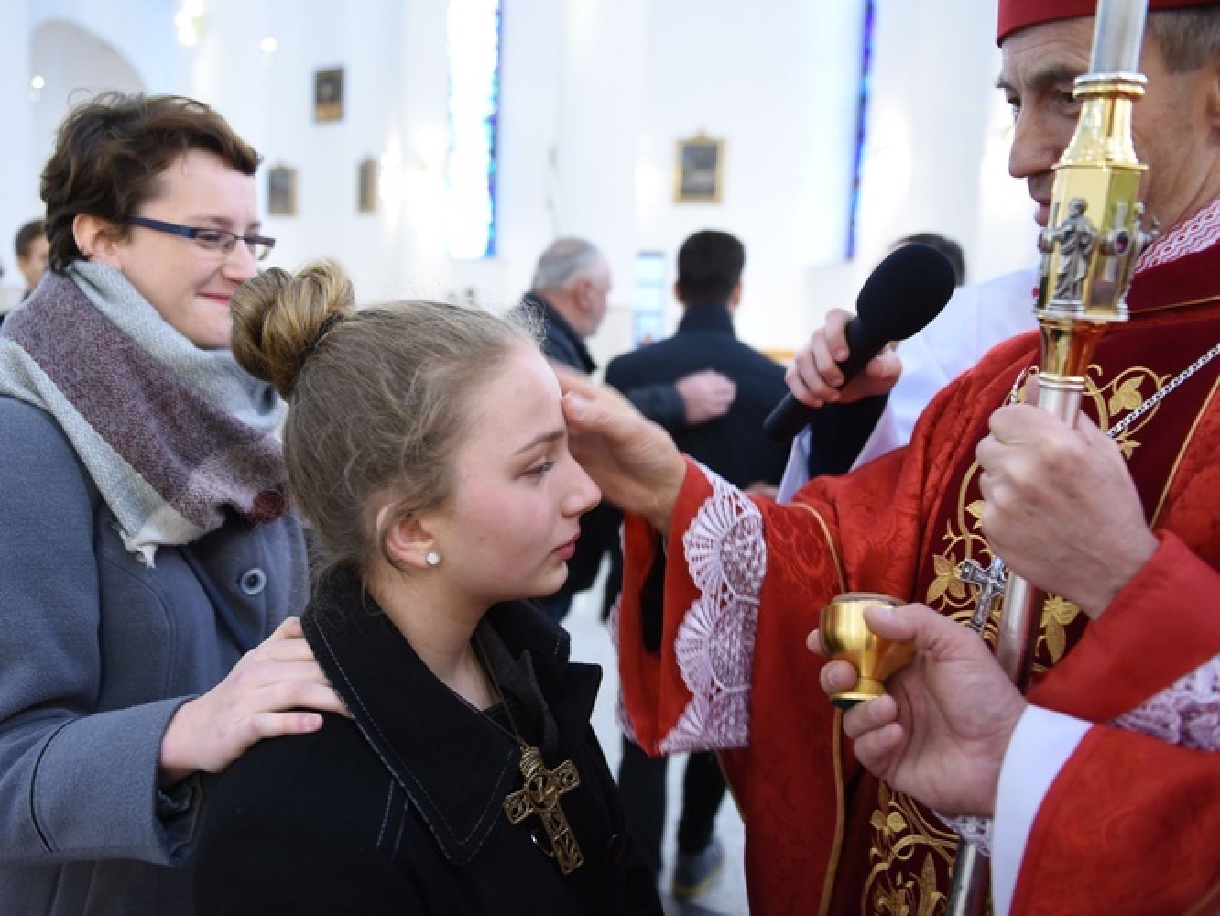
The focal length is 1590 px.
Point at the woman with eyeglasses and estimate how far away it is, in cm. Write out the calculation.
Location: (108, 539)
Edge pixels: (59, 907), (163, 99)
Size in the image = √((163 - 59)² + (907 - 99)²) = 815 px
Physical size ≈ 64.1 cm
Depth = focal length × physical size / size in the image = 1590 × 64.1 / 815 = 125.1 cm
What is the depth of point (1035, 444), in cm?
96.5
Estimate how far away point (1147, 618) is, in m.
0.981
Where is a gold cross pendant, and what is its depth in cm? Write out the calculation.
Location: (546, 805)
Edge pixels: (526, 744), (570, 872)
Size in the image = √((570 - 526)² + (872 - 744)²) = 135 px
Physical size ≈ 10.0 cm
Depth = focal length × physical size / size in the image = 1590 × 10.0 / 135 = 117.8 cm
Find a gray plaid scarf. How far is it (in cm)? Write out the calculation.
Location: (143, 409)
Edge pixels: (26, 303), (272, 519)
Size in the image = √((272 - 26)² + (519 - 303)²) = 327 px
Physical size ≈ 26.5 cm
Depth = focal length × physical size / size in the image = 1590 × 26.5 / 327 = 128.9 cm
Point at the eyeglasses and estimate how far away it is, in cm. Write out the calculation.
Location: (209, 237)
Edge pixels: (123, 220), (270, 250)
Size in the image = √((270 - 123)² + (250 - 220)²) = 150 px
Physical size ≈ 12.8 cm
Depth = focal length × physical size / size in the image = 1590 × 12.8 / 150 = 135.7 cm
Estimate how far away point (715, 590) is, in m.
1.282
